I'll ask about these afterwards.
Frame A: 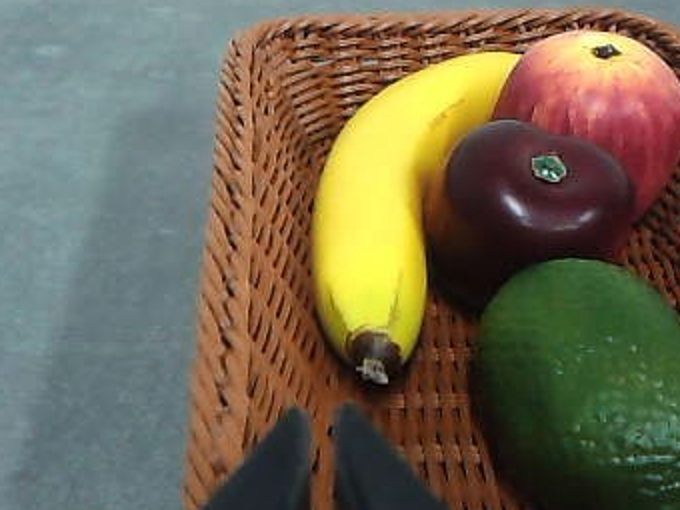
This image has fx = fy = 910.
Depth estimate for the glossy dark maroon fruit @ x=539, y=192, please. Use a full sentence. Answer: Looking through the camera, the glossy dark maroon fruit @ x=539, y=192 is about 270 mm away.
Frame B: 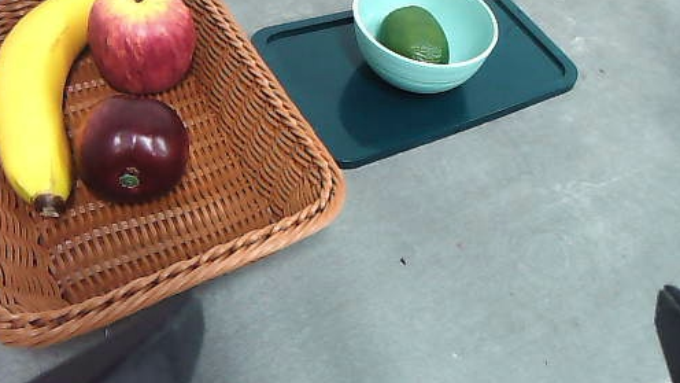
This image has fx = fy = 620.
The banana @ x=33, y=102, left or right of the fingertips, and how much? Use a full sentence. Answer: I need to move sideways to line up with the banana @ x=33, y=102, and the move is 248 mm left.
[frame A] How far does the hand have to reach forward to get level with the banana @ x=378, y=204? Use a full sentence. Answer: Ignoring sideways offset, the banana @ x=378, y=204 is ahead of the fingertips along the gripper's pointing direction by 173 mm.
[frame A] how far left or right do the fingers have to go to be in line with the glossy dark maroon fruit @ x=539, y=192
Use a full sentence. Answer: The lateral move that lines the hand up with the glossy dark maroon fruit @ x=539, y=192 is 63 mm right.
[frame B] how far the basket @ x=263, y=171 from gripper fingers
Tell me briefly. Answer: Distance from the fingertips to the basket @ x=263, y=171: 319 mm.
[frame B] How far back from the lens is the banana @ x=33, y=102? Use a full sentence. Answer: The banana @ x=33, y=102 lies at roughly 387 mm from the camera.
